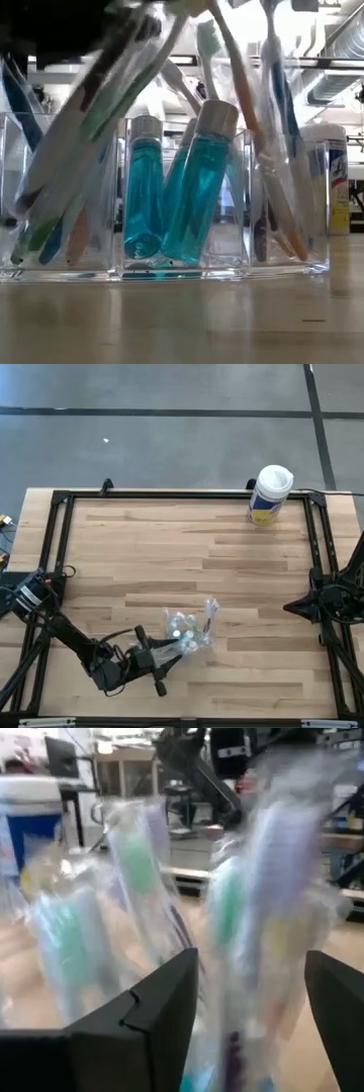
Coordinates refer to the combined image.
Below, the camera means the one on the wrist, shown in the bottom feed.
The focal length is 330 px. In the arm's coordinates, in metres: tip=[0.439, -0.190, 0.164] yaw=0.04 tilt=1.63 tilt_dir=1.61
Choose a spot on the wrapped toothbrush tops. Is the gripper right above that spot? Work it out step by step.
Wrapped toothbrush tops: at (249, 961)
Going straight down, the gripper lands at: (243, 1047)
Error right in the image ≈ -0.002 m
Error up in the image ≈ 0.011 m
Image right, in the arm's axes = (cos(yaw), sin(yaw)) = (cos(0.04), sin(0.04)) = (0.999, 0.040)
Image up, in the arm's axes = (-sin(yaw), cos(yaw)) = (-0.040, 0.999)
Move = error right × image right + error up × image up = -0.002 × (0.999, 0.040) + 0.011 × (-0.040, 0.999) = (-0.002, 0.011) m
Target = tip + move = (0.439, -0.190) + (-0.002, 0.011) = (0.437, -0.179) m
Length of the move = √((-0.002)² + 0.011²) = 0.011 m
Lined up (within 0.02 m)? 0.011 < 0.02, so yes
